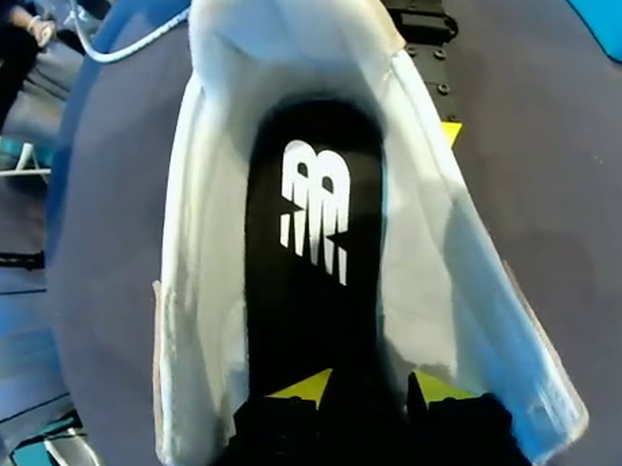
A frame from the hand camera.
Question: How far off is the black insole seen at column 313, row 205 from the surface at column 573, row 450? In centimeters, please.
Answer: Looks like 26 cm.

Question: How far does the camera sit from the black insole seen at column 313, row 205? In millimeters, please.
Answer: Close to 117 mm.

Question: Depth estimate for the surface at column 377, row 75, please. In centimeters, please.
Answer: I'd say 7 cm.

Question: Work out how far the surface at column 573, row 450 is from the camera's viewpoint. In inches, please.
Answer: It's 4 in away.

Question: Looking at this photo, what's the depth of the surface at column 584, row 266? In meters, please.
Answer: I'd say 0.12 m.

